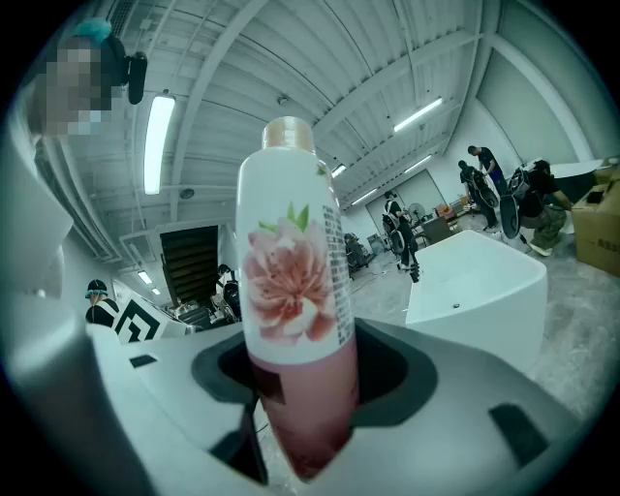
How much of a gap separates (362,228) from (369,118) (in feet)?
14.164

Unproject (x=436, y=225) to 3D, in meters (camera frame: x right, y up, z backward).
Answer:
(2.360, 0.426, -2.277)

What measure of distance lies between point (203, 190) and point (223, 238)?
141.3 centimetres

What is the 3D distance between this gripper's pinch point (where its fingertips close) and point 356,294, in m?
3.333

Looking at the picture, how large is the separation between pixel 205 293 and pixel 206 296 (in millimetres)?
119

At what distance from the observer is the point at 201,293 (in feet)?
10.814

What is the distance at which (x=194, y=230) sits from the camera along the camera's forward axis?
2872 mm

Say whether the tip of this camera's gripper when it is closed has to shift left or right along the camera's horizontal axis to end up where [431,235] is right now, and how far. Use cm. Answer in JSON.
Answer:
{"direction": "right", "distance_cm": 231.6}

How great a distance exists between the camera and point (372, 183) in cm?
514.6

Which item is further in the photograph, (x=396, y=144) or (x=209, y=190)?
(x=396, y=144)

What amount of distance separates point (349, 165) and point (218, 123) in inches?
126.67

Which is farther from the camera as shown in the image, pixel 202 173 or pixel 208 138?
pixel 202 173

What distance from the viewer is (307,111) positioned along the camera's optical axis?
1699 millimetres

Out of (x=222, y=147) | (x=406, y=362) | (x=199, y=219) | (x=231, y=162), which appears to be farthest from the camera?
(x=199, y=219)

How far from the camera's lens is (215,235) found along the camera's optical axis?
3344 mm

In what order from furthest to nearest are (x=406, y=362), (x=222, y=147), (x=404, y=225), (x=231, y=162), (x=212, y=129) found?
(x=404, y=225), (x=231, y=162), (x=222, y=147), (x=212, y=129), (x=406, y=362)

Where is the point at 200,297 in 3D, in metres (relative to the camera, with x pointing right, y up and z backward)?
(-3.038, -1.363, -3.278)

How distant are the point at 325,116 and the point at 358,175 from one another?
3055 mm

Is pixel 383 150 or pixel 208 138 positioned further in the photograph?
pixel 383 150

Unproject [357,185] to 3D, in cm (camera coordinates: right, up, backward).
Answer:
(175.0, 238.3, -522.3)

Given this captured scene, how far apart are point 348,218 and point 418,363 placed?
635.7 cm

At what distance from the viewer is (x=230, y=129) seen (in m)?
1.479

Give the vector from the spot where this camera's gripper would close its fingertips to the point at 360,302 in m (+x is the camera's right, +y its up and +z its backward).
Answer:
(0.923, -0.988, -2.482)

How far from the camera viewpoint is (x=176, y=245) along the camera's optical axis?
2.598 m

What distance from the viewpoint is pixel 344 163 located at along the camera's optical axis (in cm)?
342.4

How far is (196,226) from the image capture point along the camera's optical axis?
253.1 cm

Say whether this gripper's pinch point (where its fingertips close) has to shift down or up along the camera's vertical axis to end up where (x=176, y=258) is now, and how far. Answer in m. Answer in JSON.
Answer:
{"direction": "down", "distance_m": 0.195}
